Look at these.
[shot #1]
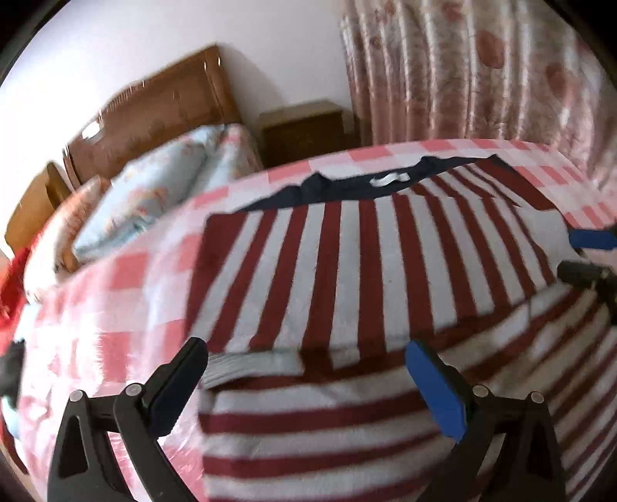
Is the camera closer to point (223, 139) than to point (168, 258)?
no

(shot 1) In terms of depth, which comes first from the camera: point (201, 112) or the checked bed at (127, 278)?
the checked bed at (127, 278)

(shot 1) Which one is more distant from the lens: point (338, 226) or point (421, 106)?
point (421, 106)

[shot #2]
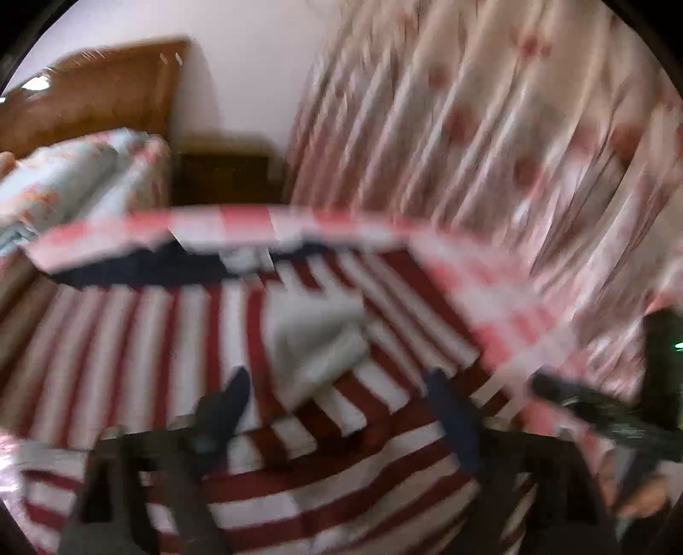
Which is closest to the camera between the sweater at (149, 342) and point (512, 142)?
the sweater at (149, 342)

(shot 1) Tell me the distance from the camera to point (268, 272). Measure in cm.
~18.1 cm

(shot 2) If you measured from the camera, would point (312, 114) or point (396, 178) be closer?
point (396, 178)

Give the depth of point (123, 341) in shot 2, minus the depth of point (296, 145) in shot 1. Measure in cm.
-108.6 cm

